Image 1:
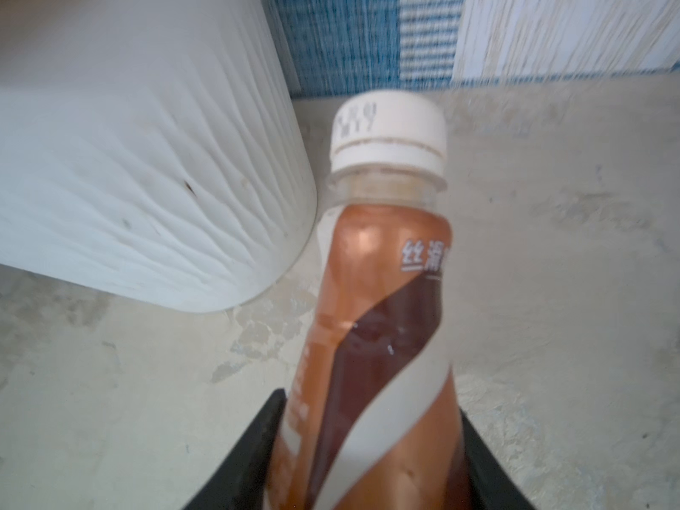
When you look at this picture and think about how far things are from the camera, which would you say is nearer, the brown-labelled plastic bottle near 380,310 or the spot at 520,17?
The brown-labelled plastic bottle near 380,310
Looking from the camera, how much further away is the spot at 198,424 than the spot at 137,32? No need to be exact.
About 15 cm
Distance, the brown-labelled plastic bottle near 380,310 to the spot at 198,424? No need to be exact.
About 27 cm
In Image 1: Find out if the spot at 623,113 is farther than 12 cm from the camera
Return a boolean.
True
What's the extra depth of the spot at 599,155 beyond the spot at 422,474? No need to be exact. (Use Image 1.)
About 23 cm
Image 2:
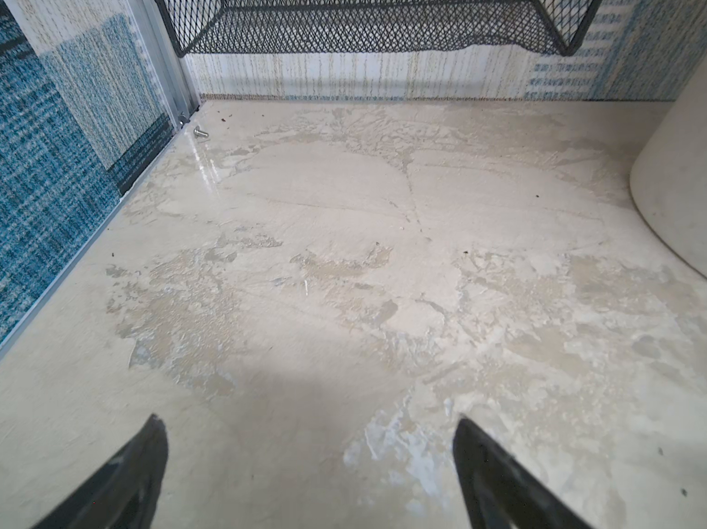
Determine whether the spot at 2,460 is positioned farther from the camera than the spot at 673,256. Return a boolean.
False
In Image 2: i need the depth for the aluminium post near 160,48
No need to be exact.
About 35 cm
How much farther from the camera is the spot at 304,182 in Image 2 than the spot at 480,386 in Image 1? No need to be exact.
5 cm
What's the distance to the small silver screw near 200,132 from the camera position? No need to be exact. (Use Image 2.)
About 33 cm
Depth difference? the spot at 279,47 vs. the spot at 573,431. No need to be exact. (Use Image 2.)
About 13 cm
